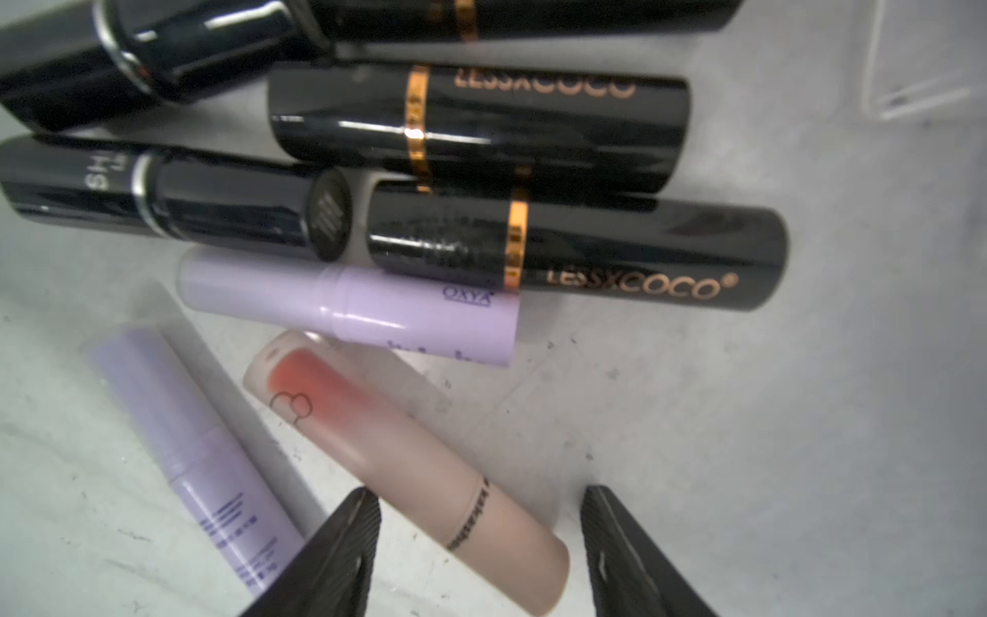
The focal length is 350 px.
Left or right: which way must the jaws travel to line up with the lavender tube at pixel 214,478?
Left, judging by the image.

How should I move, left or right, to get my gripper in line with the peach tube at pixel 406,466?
I'm going with left.

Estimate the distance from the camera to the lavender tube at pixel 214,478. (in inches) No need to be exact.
Estimated at 4 inches.

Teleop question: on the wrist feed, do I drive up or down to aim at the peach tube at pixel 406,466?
Should be up.

